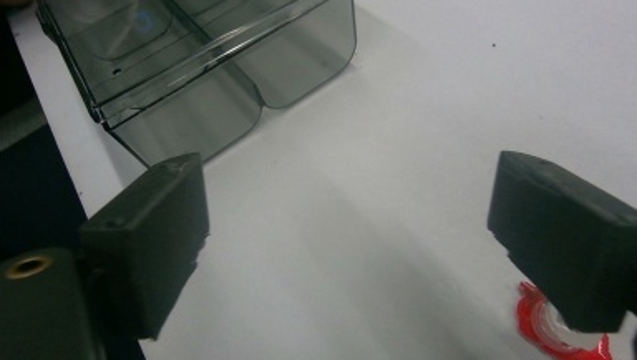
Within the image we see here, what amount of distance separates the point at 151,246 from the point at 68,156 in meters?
0.17

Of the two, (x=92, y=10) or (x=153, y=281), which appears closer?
(x=153, y=281)

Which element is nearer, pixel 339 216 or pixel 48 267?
pixel 48 267

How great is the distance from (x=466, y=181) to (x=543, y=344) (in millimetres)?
63

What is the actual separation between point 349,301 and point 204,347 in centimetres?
5.5

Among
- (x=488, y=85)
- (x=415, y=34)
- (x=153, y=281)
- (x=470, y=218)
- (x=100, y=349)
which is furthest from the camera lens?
(x=415, y=34)

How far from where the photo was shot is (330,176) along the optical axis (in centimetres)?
16.0

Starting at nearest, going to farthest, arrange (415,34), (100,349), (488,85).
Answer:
1. (100,349)
2. (488,85)
3. (415,34)

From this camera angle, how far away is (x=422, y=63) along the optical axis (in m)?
0.19

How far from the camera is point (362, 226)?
146 mm

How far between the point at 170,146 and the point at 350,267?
0.10 metres

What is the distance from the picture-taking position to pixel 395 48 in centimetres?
19.8

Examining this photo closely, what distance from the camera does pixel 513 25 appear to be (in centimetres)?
19.4

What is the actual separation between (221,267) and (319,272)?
0.04m

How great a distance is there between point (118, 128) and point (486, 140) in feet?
0.51

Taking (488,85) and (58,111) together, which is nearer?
(488,85)

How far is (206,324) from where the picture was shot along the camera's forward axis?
136 mm

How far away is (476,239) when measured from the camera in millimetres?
135

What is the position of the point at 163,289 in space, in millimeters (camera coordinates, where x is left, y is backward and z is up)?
(32, -74, -22)

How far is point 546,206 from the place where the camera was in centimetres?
7.7

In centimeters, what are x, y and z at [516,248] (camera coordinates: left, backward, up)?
(-4.8, -8.7, -1.7)

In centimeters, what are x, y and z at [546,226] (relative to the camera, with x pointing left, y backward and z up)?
(-4.9, -7.7, -1.0)

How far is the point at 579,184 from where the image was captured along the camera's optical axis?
0.07 meters
